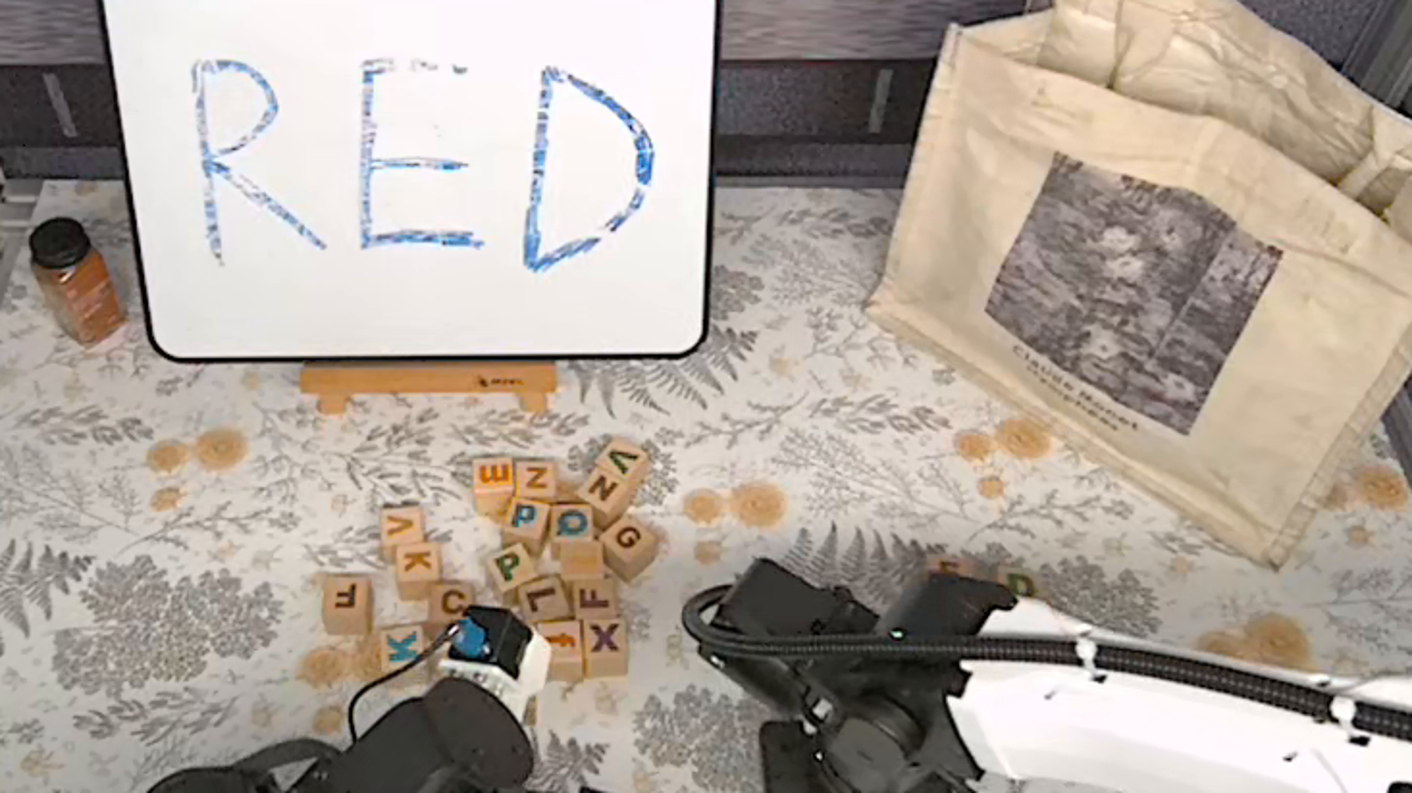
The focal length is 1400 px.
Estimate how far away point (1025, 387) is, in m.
1.075
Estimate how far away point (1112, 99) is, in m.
0.894
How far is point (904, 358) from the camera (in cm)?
112.1
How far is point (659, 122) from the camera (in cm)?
97.2
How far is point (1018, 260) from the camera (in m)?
0.996
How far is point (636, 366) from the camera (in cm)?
111.1
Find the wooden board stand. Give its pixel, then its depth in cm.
(534, 385), 105.8 cm
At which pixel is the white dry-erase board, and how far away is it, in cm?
(334, 160), 98.4 cm
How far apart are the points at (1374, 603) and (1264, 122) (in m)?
0.348
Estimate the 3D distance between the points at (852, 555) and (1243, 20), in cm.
45.0
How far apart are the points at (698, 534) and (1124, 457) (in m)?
0.333
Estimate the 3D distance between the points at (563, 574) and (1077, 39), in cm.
52.9
